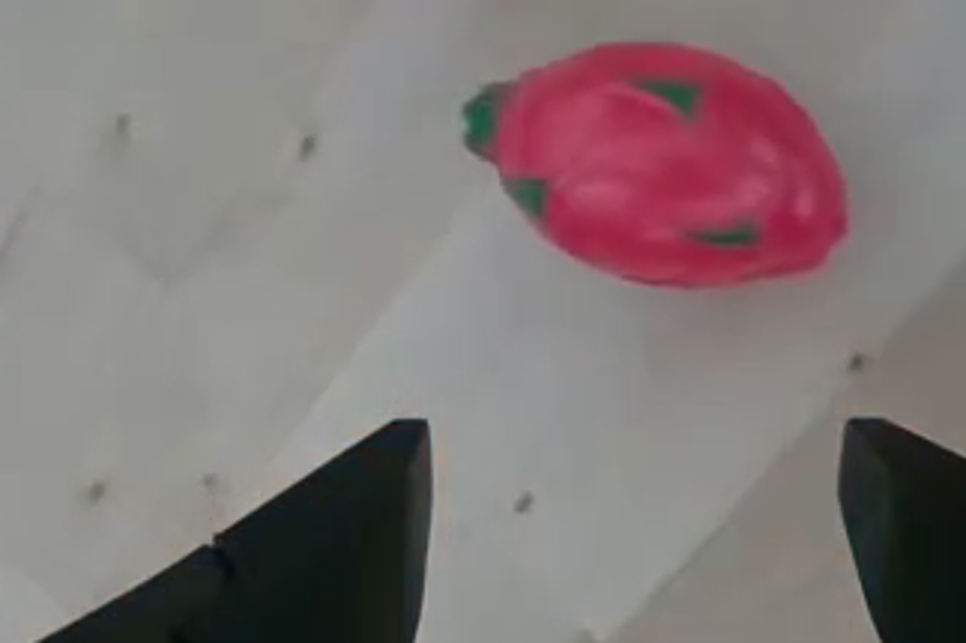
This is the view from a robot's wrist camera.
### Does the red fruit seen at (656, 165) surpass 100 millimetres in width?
Nope.

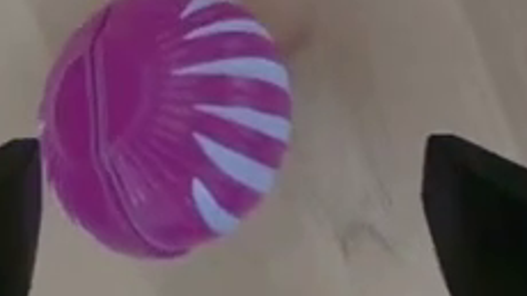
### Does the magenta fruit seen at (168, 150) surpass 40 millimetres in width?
Yep.

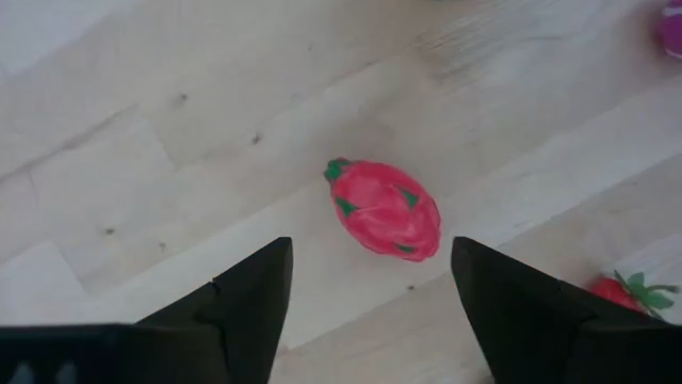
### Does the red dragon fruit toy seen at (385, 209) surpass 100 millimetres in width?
Nope.

